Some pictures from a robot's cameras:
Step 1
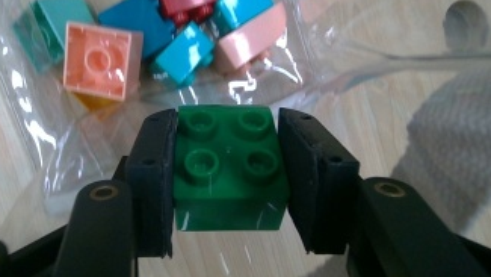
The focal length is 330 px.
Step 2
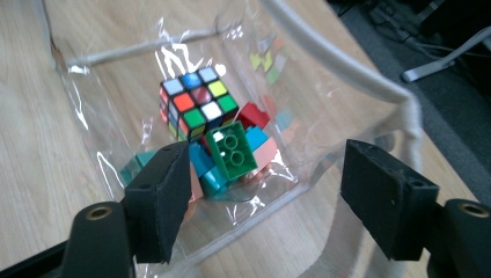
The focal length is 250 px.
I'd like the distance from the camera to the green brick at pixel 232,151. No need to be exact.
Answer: Roughly 9in from the viewpoint.
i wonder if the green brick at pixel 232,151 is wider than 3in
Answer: No
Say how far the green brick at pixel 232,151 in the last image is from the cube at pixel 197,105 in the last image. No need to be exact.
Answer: roughly 2in
